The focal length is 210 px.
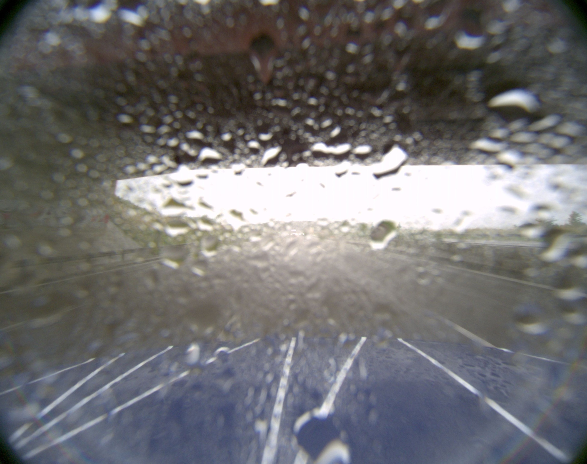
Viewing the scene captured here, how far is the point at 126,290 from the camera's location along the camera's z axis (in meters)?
6.57

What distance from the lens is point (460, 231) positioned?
35500mm

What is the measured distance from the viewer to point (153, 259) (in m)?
14.7

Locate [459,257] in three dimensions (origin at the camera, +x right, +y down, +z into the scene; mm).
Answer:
(7316, 1054, 9170)

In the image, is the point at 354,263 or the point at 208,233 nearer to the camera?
the point at 354,263

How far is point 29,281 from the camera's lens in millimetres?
8191

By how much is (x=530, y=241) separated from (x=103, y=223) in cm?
4146

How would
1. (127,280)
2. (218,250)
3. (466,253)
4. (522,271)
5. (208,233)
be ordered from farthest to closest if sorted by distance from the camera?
(208,233) → (218,250) → (466,253) → (127,280) → (522,271)

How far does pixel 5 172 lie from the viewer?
35.1 feet

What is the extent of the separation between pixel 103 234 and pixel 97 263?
494 centimetres

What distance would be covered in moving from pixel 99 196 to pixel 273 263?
15.4 metres

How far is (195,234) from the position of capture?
1249 inches

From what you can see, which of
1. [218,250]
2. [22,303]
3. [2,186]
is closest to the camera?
[22,303]

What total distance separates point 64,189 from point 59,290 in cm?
1107

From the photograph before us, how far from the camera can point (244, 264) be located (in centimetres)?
1128

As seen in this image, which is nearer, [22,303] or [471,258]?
[22,303]

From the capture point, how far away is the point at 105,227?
17107 mm

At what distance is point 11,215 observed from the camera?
11376 mm

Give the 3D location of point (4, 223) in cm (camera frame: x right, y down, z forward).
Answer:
(-1568, -61, 1116)

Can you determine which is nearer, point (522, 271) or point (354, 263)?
point (522, 271)

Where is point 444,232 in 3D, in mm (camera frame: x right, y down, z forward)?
(28335, -421, 38891)

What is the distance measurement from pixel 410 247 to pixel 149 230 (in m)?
24.9

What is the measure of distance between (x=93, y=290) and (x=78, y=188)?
41.2ft
